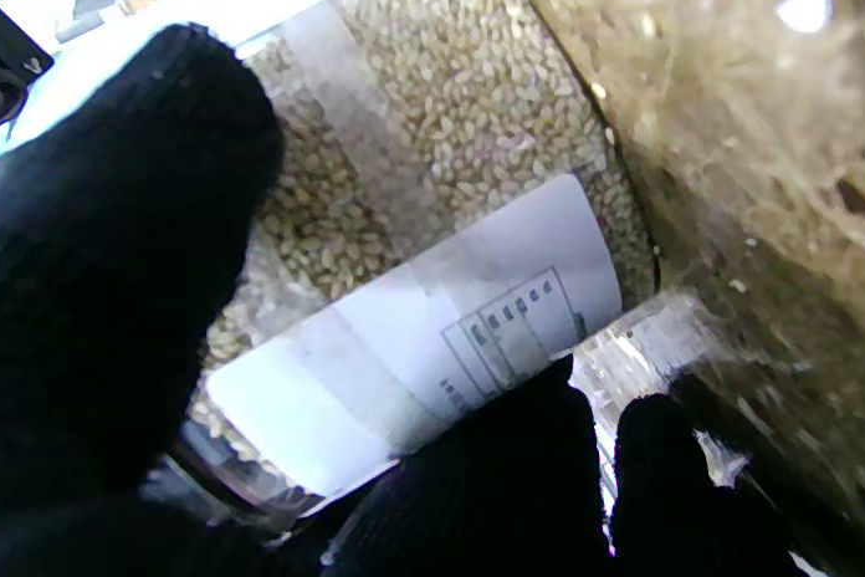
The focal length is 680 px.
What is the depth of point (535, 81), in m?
0.102
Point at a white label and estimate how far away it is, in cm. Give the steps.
Position in the image: (352, 388)
Endpoints: (256, 447), (603, 240)
Span in pixels = sqrt((603 - 256)^2 + (447 - 240)^2) = 404 px
True span: about 6.1 cm
Distance = focal length * true span / span in pixels = 680 * 6.1 / 404 = 10.3 cm
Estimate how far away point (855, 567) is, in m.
0.109
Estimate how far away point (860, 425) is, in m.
0.079
